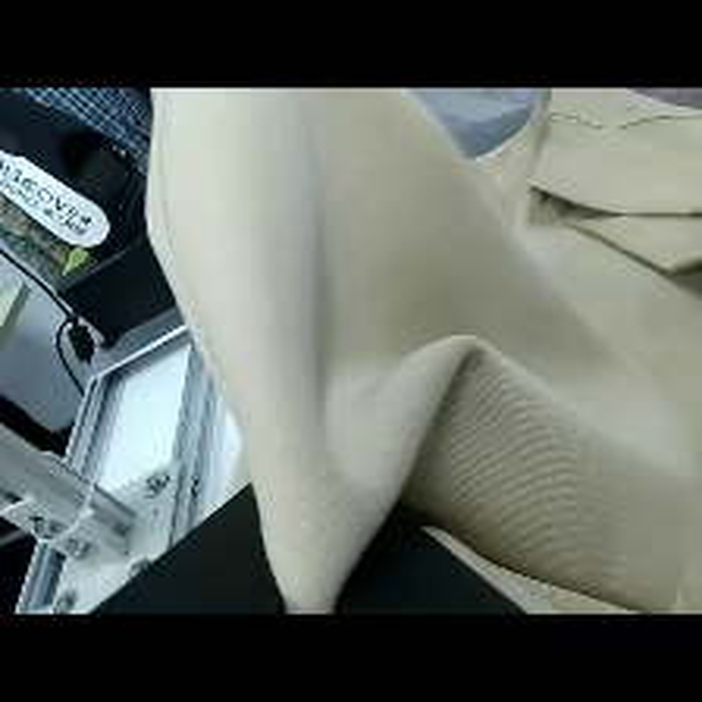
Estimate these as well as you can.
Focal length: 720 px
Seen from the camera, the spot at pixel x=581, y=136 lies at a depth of 490 mm.
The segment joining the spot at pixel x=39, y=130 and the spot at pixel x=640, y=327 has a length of 475 mm.
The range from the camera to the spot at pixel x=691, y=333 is 348 mm.
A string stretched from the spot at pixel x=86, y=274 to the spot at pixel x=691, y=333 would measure 498 mm.
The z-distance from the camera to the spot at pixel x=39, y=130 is 581 mm.
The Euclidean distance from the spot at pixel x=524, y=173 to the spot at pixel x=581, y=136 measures 42 mm.
